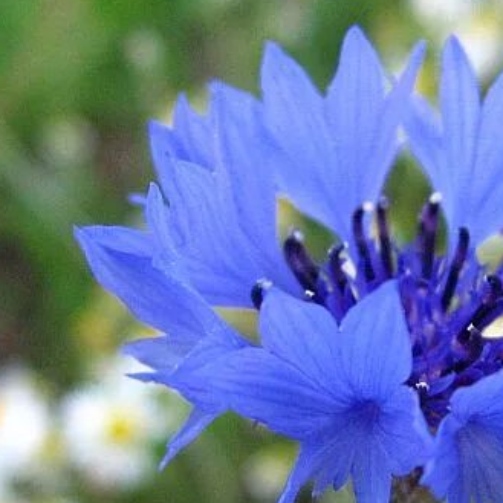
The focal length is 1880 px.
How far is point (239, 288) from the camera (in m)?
0.128
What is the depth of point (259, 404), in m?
0.112
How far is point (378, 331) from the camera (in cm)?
11.3
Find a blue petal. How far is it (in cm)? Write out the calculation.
Location: (217, 201)
Endpoints: (211, 86), (233, 305)
Span in pixels = sqrt((233 - 211)**2 + (305 - 86)**2) = 220 px
Physical span ~ 1.5 cm
Distance from the camera = focal length * physical span / span in pixels = 1880 * 1.5 / 220 = 12.8 cm
